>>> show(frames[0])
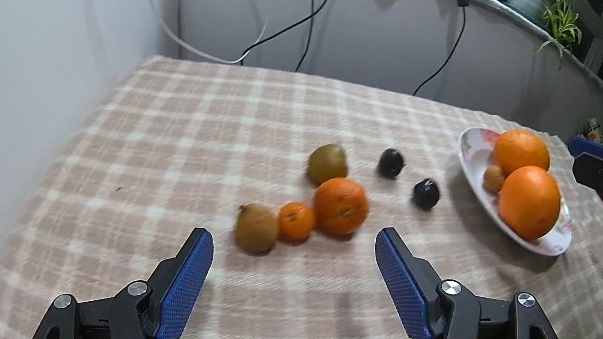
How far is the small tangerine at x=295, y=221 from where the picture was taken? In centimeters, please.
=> 17.0 cm
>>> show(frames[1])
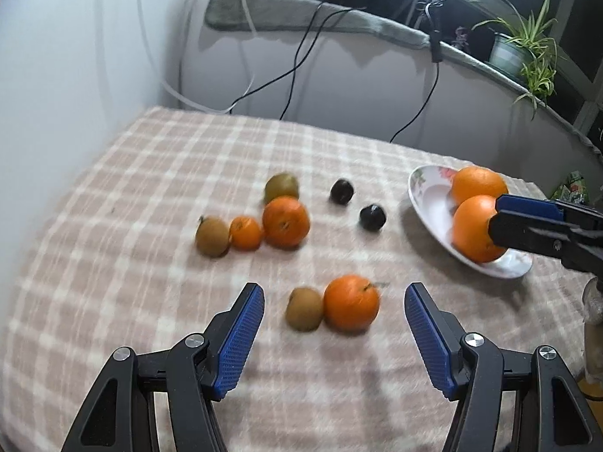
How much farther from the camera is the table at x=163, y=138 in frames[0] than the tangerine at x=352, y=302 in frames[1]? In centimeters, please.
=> 7.0 cm
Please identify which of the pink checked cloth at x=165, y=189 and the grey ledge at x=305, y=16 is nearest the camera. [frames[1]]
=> the pink checked cloth
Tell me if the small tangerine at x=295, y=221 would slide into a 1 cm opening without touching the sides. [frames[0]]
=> no
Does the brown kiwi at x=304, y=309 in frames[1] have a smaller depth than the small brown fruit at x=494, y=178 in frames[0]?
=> yes
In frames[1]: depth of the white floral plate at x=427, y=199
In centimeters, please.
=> 29.6 cm
